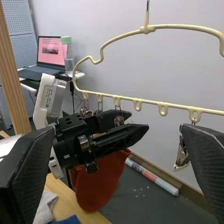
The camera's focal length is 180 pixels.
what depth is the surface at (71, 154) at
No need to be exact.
The camera is separated from the surface at (71, 154) by 0.21 metres.
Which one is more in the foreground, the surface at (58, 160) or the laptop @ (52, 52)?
Of the surface at (58, 160) and the laptop @ (52, 52), the one in front from the camera's view is the surface at (58, 160).
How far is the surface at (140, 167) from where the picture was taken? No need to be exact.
Measured from the camera, the surface at (140, 167) is 1.23 metres away.
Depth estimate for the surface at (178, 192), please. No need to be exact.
The surface at (178, 192) lies at roughly 1.14 metres from the camera.
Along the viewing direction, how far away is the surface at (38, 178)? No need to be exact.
The surface at (38, 178) sits 0.08 metres from the camera.
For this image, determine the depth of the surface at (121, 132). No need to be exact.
The distance from the camera to the surface at (121, 132) comes out to 0.23 metres.
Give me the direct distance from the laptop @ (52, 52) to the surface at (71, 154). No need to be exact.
Measured in 3D, the distance from the laptop @ (52, 52) to the surface at (71, 154) is 1.30 metres.
